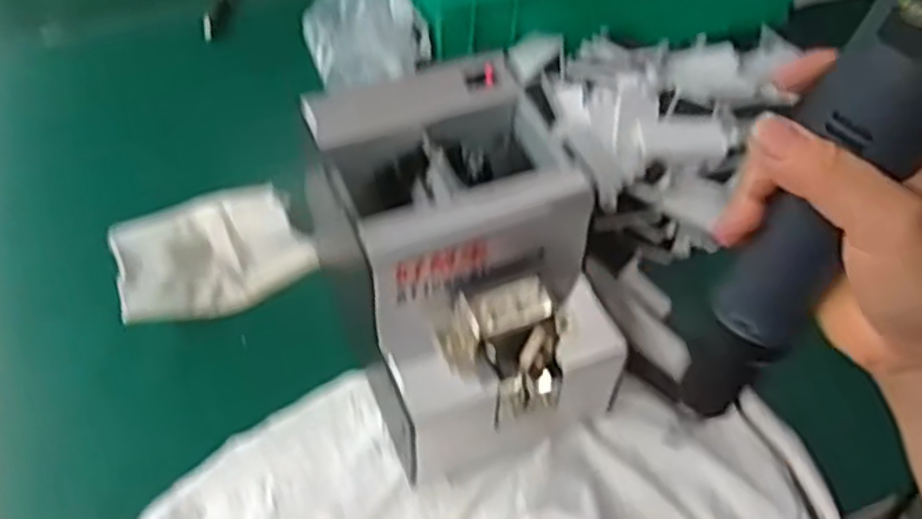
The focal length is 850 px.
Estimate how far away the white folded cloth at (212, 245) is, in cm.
56.6
